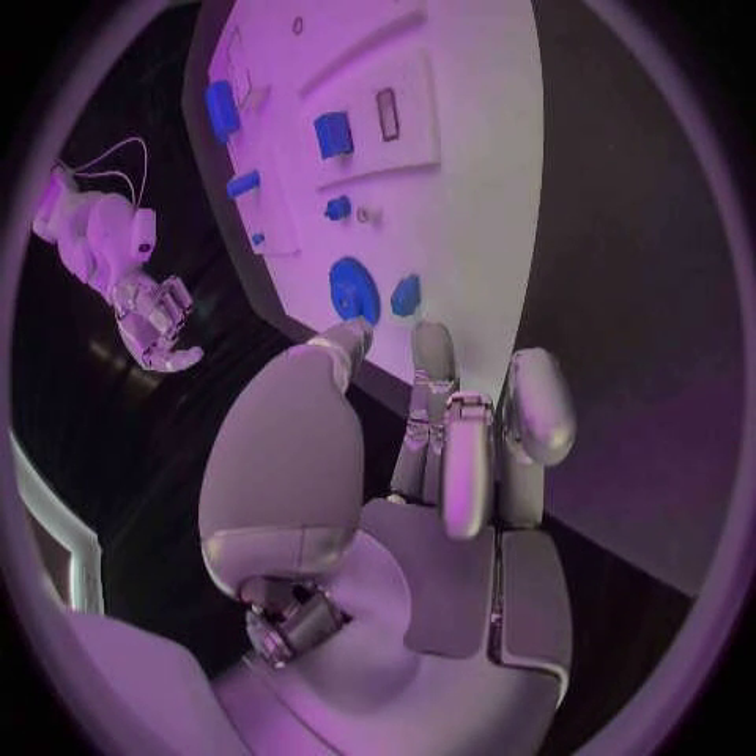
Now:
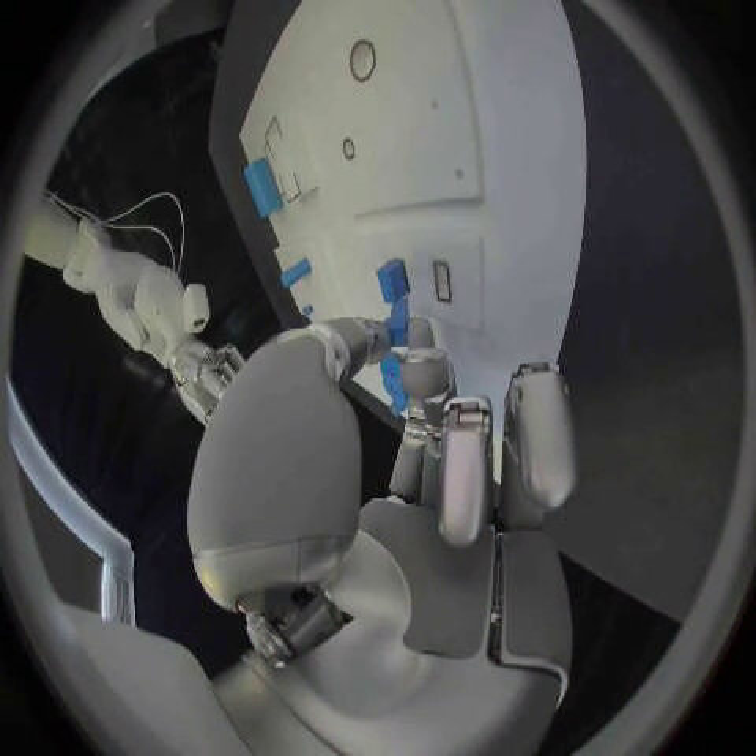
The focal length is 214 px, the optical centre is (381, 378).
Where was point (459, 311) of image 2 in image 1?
[403, 148]
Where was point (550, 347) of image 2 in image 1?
[520, 170]
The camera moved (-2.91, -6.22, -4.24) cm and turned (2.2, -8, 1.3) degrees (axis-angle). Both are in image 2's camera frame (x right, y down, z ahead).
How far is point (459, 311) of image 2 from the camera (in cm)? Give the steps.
Match in image 1: (403, 148)
Lens distortion: too large to triangulate
Depth by eye ~ 13.6 cm
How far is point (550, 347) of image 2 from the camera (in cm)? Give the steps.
Match in image 1: (520, 170)
Lens distortion: too large to triangulate
Depth by eye ~ 10.5 cm
